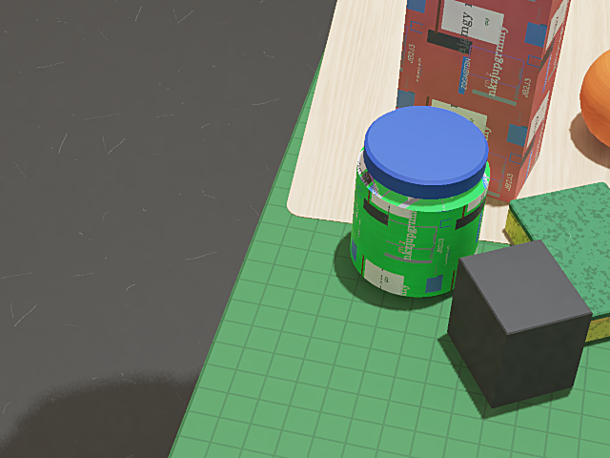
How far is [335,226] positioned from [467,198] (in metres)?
0.127

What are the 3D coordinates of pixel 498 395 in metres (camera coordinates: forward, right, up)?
(0.769, 0.113, -0.098)

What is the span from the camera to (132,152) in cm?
211.8

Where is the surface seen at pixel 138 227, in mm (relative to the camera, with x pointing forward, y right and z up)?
(1988, -253, 2)

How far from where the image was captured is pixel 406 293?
83.1 cm

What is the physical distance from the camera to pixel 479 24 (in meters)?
0.829

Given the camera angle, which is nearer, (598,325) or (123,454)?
(598,325)

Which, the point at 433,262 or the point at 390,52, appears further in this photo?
the point at 390,52

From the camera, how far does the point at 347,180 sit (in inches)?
36.32

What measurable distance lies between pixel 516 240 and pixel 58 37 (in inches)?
63.70

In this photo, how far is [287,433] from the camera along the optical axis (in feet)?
2.487

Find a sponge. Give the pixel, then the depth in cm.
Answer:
(572,240), 84.7 cm

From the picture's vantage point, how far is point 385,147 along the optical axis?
79.4 cm

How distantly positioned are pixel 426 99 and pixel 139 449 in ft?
3.044

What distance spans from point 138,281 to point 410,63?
109.3 centimetres

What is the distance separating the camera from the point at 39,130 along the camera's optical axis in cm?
215.0

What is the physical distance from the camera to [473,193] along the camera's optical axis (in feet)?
2.601

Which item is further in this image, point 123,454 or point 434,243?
point 123,454
